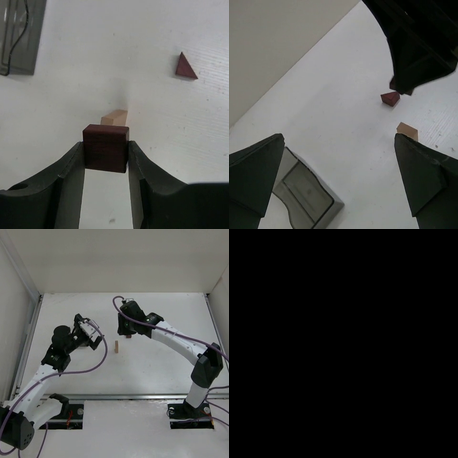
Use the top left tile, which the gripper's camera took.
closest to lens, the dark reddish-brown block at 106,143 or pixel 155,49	dark reddish-brown block at 106,143
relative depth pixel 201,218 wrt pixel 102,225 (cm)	-32.3
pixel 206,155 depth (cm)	30.0
